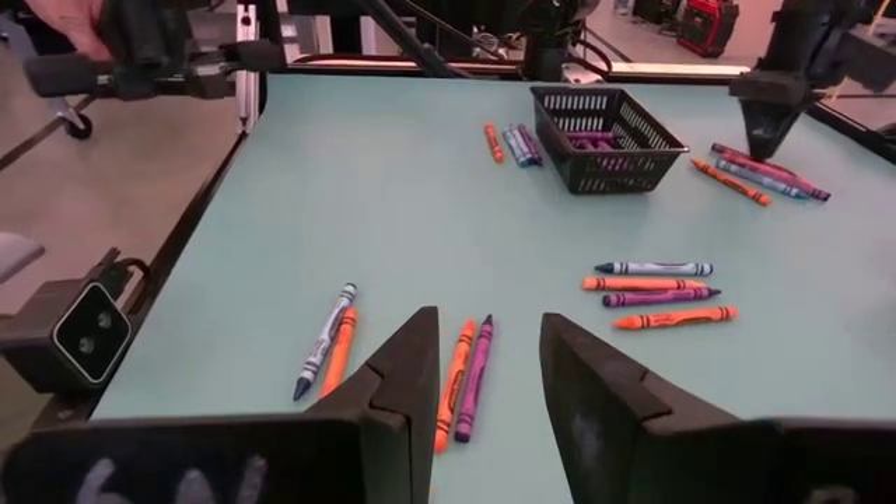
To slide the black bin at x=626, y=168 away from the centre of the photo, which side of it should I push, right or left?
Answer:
left
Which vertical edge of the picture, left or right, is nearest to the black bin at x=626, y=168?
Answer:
right
